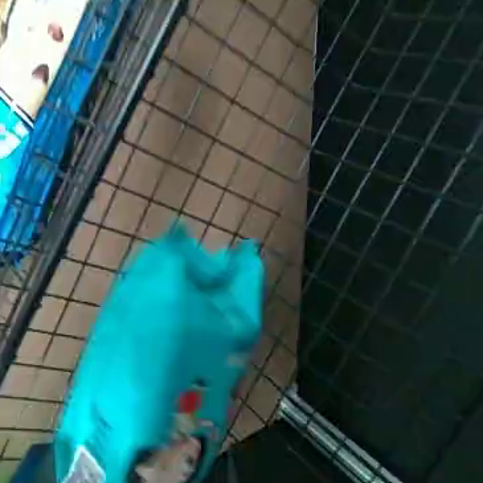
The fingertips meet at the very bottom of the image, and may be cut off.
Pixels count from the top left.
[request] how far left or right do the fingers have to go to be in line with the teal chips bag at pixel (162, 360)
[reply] 0.6 cm right.
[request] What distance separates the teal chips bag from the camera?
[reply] I'd estimate 13.2 cm.
